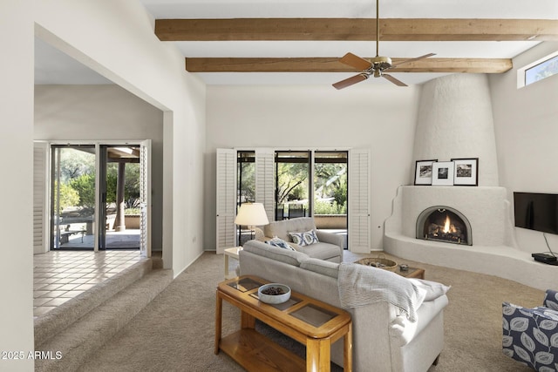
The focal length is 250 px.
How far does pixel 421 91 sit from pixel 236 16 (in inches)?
171

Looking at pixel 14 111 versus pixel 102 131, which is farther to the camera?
pixel 102 131

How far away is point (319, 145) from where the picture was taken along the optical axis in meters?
5.68

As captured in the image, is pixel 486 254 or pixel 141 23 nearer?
pixel 141 23

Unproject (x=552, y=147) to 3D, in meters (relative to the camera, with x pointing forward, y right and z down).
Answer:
(3.70, 4.04, -0.57)

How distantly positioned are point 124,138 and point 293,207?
3670 millimetres

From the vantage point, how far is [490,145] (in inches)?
185

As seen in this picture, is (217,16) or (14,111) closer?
(14,111)

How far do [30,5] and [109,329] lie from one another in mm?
2722

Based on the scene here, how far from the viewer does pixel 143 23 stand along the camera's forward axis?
3.06m

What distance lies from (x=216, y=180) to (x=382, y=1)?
4129 millimetres

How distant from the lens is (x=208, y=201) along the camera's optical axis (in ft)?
18.6

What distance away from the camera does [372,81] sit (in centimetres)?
543

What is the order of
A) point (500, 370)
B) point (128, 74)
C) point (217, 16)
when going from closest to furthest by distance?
point (500, 370) → point (128, 74) → point (217, 16)

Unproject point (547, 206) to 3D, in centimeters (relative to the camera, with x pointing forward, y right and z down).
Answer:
(361, 389, 30)

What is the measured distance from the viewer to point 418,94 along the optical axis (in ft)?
18.3

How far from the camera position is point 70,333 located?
2.28m

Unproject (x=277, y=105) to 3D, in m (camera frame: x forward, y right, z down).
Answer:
(5.66, -0.03, -1.82)

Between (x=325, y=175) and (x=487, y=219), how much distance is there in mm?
3070

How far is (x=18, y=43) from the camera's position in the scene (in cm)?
156

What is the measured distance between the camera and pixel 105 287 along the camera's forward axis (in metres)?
2.95

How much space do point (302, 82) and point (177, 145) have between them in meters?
2.98

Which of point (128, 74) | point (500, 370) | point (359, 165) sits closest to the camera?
point (500, 370)
